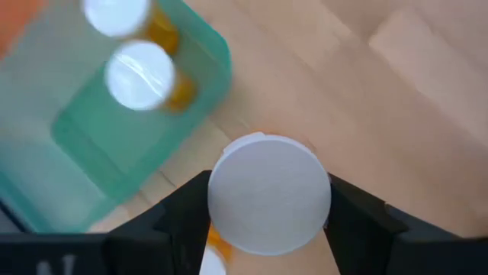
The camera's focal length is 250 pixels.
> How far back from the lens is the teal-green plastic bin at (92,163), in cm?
I'd say 23.8 cm.
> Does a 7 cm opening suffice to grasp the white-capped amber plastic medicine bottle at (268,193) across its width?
Yep
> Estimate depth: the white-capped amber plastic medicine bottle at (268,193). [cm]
Maybe 8.6 cm.
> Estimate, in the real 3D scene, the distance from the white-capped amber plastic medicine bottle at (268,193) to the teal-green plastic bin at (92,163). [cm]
roughly 21.7 cm
